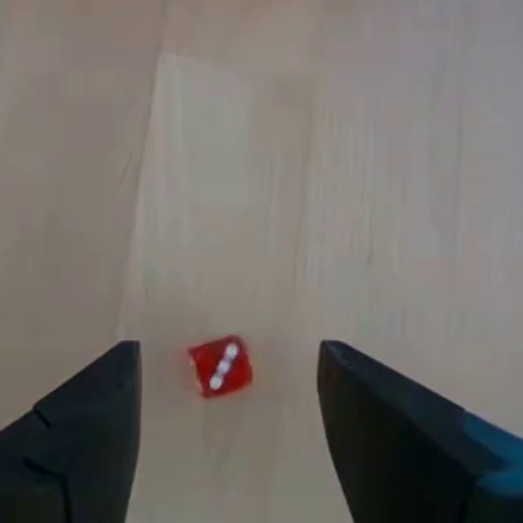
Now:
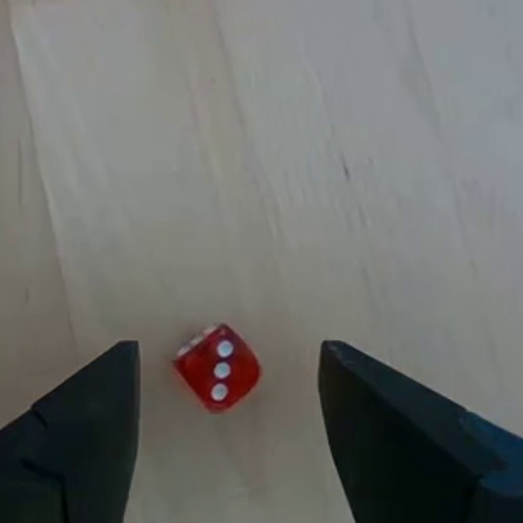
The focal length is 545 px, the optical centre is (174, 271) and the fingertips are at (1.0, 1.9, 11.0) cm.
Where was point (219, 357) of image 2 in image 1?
[224, 358]
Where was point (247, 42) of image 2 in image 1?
[329, 133]
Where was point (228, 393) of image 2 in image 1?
[222, 385]
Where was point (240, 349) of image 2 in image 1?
[241, 355]
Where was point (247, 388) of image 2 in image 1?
[239, 384]
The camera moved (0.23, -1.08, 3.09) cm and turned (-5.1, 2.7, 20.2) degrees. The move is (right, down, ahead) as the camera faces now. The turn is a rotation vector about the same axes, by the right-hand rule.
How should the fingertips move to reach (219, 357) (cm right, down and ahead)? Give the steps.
Same point in image 1: (224, 358)
Lens distortion: small
Corrected for the turn = (224, 358) rotated by (5.1, -2.7, -20.2) degrees = (217, 292)
Parallax in y = 292 - 357 = -65 px
Pixels from centre = 292 - 271 = 21 px
Depth = (focal length · move down - pixels from centre · move ahead) / parallax = (545 · (-1.08) - 21 · 3.09) / (-65) = (-588.6 - 64.89) / (-65) = -653.49 / (-65) = 10.1 cm
Right of the camera = (x - centre x) · depth / focal length = (219 - 174) · 10.1 / 545 = 0.8 cm
Down from the camera = (y - centre y) · depth / focal length = (357 - 271) · 10.1 / 545 = 1.6 cm
Offset = (right, down, depth) - fingertips = (0.8, 1.6, 10.1) - (1.0, 1.9, 11.0) = (-0.2, -0.3, -0.9) cm
Is that point where the fingertips would close? yes
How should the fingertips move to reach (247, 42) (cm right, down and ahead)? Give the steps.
Same point in image 1: (329, 133)
Lens distortion: small
Corrected for the turn = (329, 133) rotated by (5.1, -2.7, -20.2) degrees = (240, 41)
Parallax in x = 240 - 247 = -7 px, too small to triangulate
Estimated depth ≈ 12.1 cm
Right of the camera = (x - centre x) · depth / focal length = (247 - 174) · 12.1 / 545 = 1.6 cm
Down from the camera = (y - centre y) · depth / focal length = (42 - 271) · 12.1 / 545 = -5.1 cm
Offset = (right, down, depth) - fingertips = (1.6, -5.1, 12.1) - (1.0, 1.9, 11.0) = (0.6, -7.0, 1.1) cm
Is that point where the fingertips would close? no
